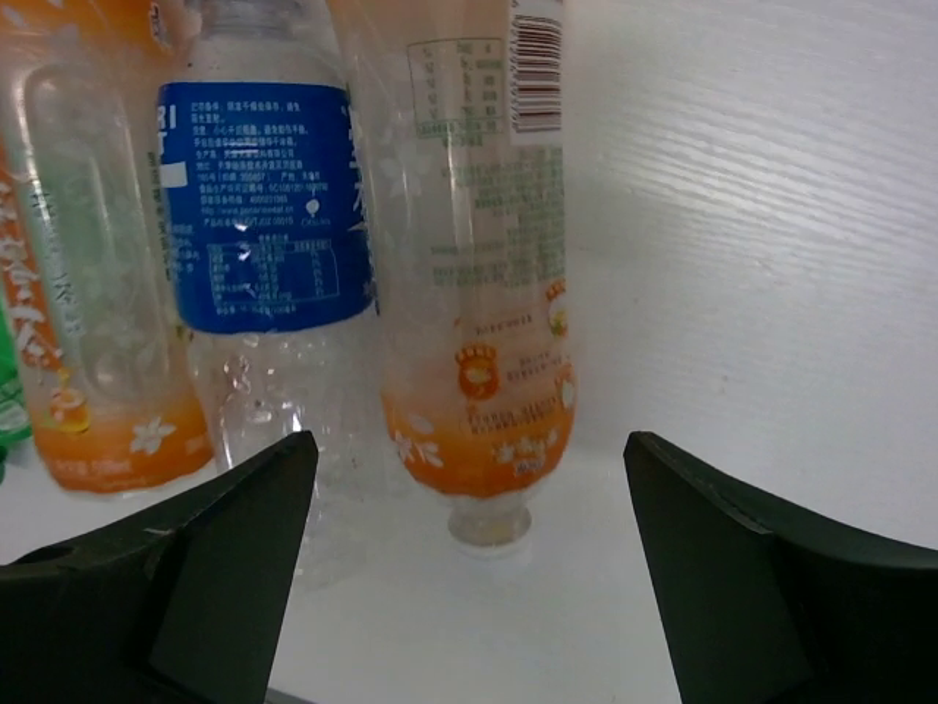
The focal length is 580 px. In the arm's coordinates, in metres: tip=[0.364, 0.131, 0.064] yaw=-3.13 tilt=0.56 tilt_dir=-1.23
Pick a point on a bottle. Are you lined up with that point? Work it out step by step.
Bottle: at (455, 79)
Where the gripper would land: (478, 423)
Error right in the image ≈ -0.006 m
Error up in the image ≈ 0.088 m
Image right, in the arm's axes = (cos(yaw), sin(yaw)) = (cos(-3.13), sin(-3.13)) = (-1.000, -0.012)
Image up, in the arm's axes = (-sin(yaw), cos(yaw)) = (0.012, -1.000)
Move = error right × image right + error up × image up = -0.006 × (-1.000, -0.012) + 0.088 × (0.012, -1.000) = (0.007, -0.088) m
Goal = tip + move = (0.364, 0.131) + (0.007, -0.088) = (0.371, 0.043) m
Distance to move = √(0.007² + (-0.088)²) = 0.088 m
Lined up (within 0.02 m)? 0.088 ≥ 0.02, so no
